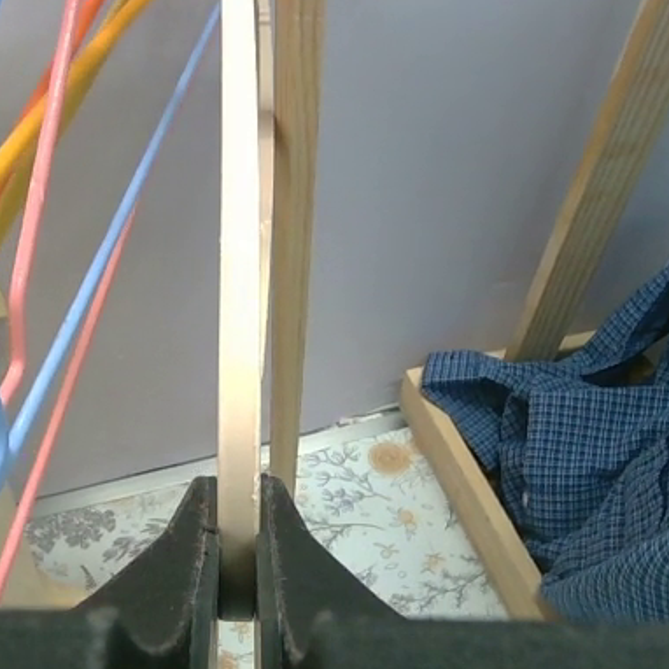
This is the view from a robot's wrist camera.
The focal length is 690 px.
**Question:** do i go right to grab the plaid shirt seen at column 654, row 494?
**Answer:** yes

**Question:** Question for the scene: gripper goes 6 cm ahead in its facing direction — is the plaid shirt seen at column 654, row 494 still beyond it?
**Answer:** yes

